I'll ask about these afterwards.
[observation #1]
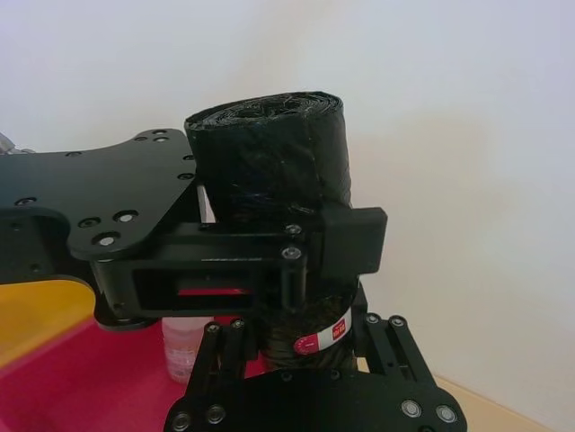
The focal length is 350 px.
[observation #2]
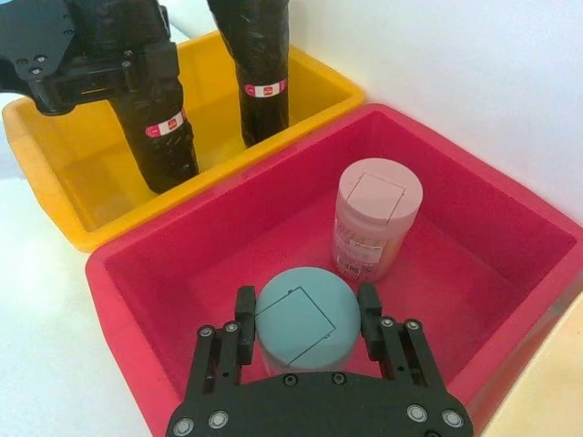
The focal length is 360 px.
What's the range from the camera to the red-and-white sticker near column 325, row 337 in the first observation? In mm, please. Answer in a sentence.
From the lens, the red-and-white sticker near column 325, row 337 in the first observation is about 130 millimeters away.
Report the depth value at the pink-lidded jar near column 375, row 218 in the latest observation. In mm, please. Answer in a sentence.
From where the picture was taken, the pink-lidded jar near column 375, row 218 in the latest observation is about 200 millimeters away.
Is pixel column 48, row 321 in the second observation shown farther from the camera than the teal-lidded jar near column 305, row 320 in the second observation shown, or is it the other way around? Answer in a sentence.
Of pixel column 48, row 321 in the second observation shown and the teal-lidded jar near column 305, row 320 in the second observation shown, the one farther from the camera is pixel column 48, row 321 in the second observation shown.
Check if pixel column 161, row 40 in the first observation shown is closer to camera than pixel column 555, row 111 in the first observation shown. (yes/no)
No
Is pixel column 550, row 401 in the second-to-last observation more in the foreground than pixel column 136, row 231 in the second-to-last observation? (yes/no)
No
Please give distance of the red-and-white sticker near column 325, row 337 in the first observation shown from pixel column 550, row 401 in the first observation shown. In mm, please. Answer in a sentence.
In the real scene, the red-and-white sticker near column 325, row 337 in the first observation shown and pixel column 550, row 401 in the first observation shown are separated by 270 millimeters, point to point.
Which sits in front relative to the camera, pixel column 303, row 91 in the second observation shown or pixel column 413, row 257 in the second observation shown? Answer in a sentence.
Comparing pixel column 303, row 91 in the second observation shown with pixel column 413, row 257 in the second observation shown, the nearer to the camera is pixel column 413, row 257 in the second observation shown.
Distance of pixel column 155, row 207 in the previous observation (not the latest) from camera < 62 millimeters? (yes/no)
No
